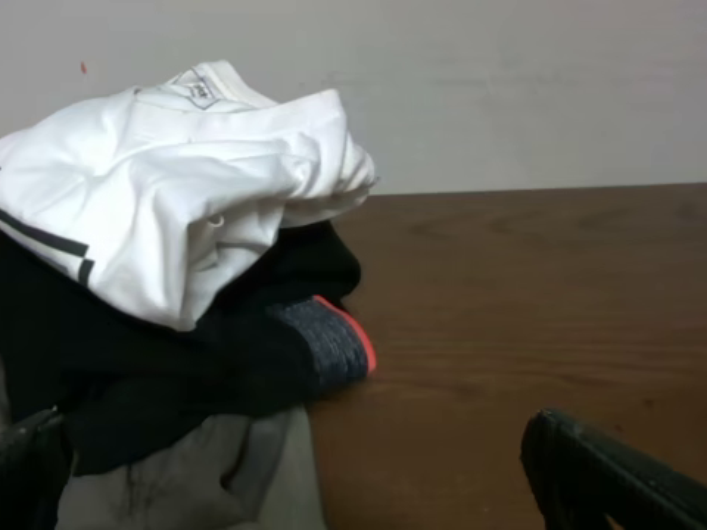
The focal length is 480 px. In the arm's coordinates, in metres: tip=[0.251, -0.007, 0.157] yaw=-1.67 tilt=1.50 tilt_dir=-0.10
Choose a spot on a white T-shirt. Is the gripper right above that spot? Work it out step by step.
White T-shirt: at (164, 175)
Going straight down, the gripper lands: below the picture
Error right in the picture ~ -0.062 m
Error up in the picture ~ 0.147 m
Picture right, in the arm's axes = (cos(yaw), sin(yaw)) = (cos(-1.67), sin(-1.67)) = (-0.099, -0.995)
Picture up, in the arm's axes = (-sin(yaw), cos(yaw)) = (0.995, -0.099)
Move = error right * picture right + error up * picture up = -0.062 * (-0.099, -0.995) + 0.147 * (0.995, -0.099) = (0.152, 0.047) m
New position = tip + move = (0.251, -0.007) + (0.152, 0.047) = (0.403, 0.040) m
Length of the move = sqrt(0.152**2 + 0.047**2) = 0.159 m
Lined up (within 0.02 m)? 0.159 >= 0.02, so no
